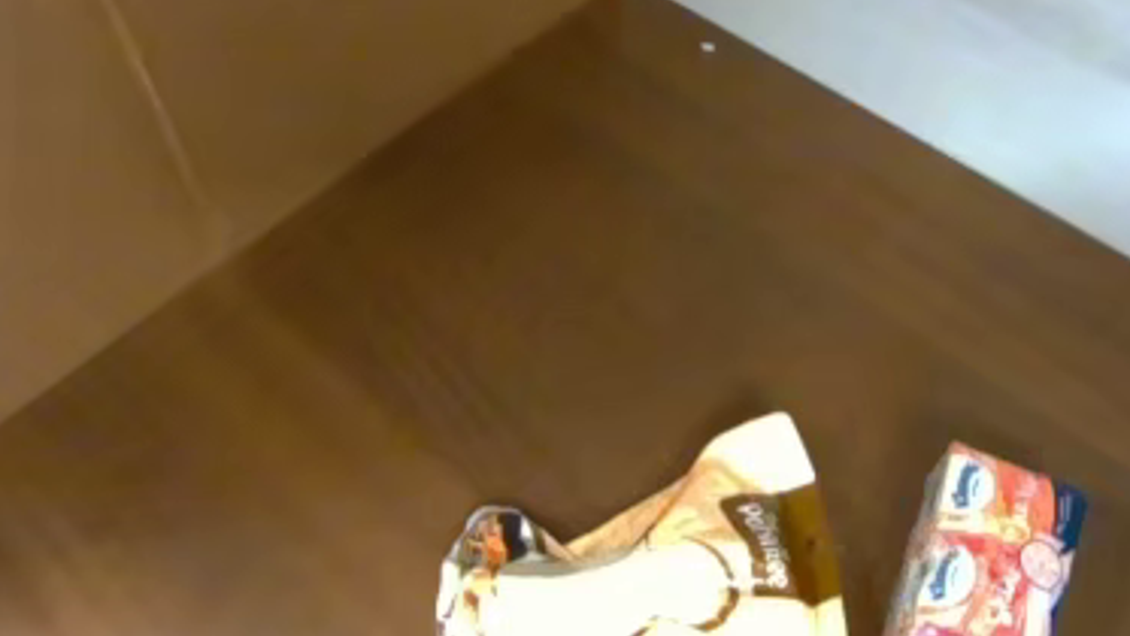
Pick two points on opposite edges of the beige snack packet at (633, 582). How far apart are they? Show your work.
Physical size ≈ 21.6 cm
Edge pixels: (439, 621), (831, 543)
Size in the image = √((831 − 439)² + (621 − 543)²) = 400 px
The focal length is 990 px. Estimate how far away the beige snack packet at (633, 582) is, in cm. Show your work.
Distance from the camera = focal length × physical size ÷ size in the image = 990 × 21.6 ÷ 400 = 53.5 cm
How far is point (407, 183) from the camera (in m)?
0.717
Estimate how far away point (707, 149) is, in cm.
72.4
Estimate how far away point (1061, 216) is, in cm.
68.0
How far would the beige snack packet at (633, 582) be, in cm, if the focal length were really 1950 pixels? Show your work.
Distance from the camera = focal length × physical size ÷ size in the image = 1950 × 21.6 ÷ 400 = 105.3 cm
